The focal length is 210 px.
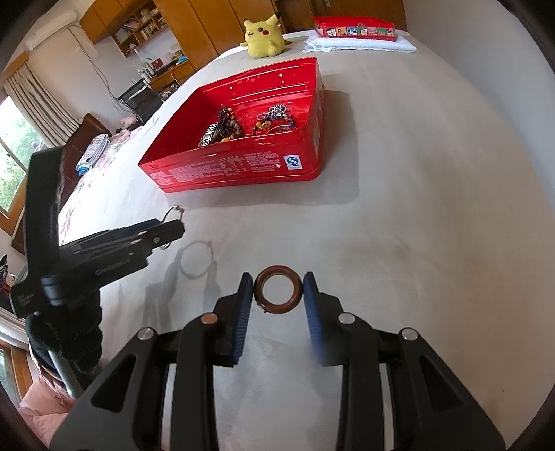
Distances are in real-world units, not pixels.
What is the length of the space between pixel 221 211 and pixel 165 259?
9.3 centimetres

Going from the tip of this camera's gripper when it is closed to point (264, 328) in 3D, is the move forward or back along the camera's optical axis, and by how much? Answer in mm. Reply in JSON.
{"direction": "forward", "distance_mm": 36}

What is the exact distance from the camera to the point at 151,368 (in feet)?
0.164

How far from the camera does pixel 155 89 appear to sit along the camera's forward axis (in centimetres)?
198.8

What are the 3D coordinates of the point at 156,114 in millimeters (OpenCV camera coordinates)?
(-417, -391, 569)

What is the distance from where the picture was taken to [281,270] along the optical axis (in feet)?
0.410

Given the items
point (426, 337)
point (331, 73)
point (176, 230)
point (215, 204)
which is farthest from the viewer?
point (331, 73)

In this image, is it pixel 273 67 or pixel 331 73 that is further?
pixel 331 73

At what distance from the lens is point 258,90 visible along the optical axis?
1.129 ft

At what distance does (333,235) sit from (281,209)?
0.061 m

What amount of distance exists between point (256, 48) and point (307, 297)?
2.430 feet

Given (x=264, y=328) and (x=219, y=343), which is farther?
(x=264, y=328)

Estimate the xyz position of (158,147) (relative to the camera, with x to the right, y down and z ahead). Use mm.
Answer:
(-193, -131, 287)

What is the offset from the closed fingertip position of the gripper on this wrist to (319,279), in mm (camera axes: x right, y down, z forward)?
(33, 6, 43)

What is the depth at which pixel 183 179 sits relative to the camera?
26.2cm

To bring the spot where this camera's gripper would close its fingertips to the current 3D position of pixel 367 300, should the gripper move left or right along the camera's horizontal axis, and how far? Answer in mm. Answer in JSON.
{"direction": "right", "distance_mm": 69}

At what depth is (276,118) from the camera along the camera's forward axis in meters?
0.296

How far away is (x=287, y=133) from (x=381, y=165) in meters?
0.111

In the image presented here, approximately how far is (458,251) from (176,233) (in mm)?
263

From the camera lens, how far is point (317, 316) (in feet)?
0.262

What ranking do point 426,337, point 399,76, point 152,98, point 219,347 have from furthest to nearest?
point 152,98, point 399,76, point 426,337, point 219,347

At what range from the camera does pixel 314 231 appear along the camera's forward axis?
0.642ft

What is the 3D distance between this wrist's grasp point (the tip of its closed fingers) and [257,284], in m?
0.015

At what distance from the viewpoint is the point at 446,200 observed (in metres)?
0.165

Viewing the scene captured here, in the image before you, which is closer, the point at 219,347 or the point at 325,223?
the point at 219,347

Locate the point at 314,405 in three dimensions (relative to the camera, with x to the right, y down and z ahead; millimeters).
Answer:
(27, 136, 120)

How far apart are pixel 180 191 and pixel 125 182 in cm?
23.5
